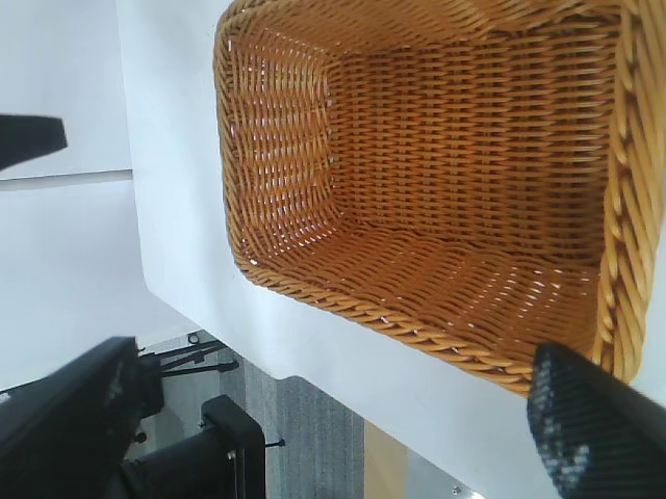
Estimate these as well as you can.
<question>Which has the larger depth value, the point at [51, 225] or the point at [584, 138]? Answer in a sentence.</question>
<answer>Between the point at [51, 225] and the point at [584, 138], the more distant from the lens is the point at [51, 225].</answer>
<question>Which has the larger depth value, the point at [121, 178] or the point at [335, 324]? Answer in a sentence.</question>
<answer>Between the point at [121, 178] and the point at [335, 324], the more distant from the lens is the point at [121, 178].</answer>
<question>Which has the larger depth value, the point at [452, 427] or the point at [590, 376]? Answer in a sentence.</question>
<answer>Between the point at [452, 427] and the point at [590, 376], the more distant from the lens is the point at [452, 427].</answer>
<question>Is the point at [424, 116] at less than 30 in from the camera? (yes/no)</question>
<answer>yes</answer>
<question>Now find how far the point at [452, 427] is from the point at [590, 376]. Answer in a sentence.</question>
<answer>Taking depth into account, the point at [590, 376] and the point at [452, 427] are 10.9 in apart.</answer>
<question>How much is the distance from the point at [335, 324] to the point at [121, 178]? Answer in a sentence.</question>
<answer>The estimated distance from the point at [121, 178] to the point at [335, 324] is 20.0 in.</answer>
